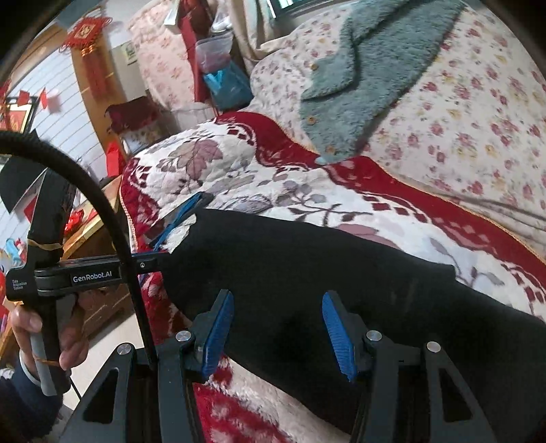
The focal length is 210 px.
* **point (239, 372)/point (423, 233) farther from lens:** point (423, 233)
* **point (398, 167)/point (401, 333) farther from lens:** point (398, 167)
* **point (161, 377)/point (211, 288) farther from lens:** point (211, 288)
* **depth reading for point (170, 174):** 46.6 cm
